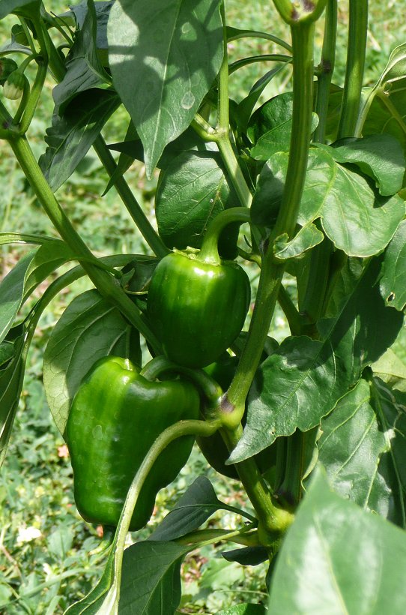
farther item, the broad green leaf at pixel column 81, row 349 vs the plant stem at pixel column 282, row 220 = broad green leaf
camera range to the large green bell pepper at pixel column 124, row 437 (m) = 0.702
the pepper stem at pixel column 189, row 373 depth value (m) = 0.709
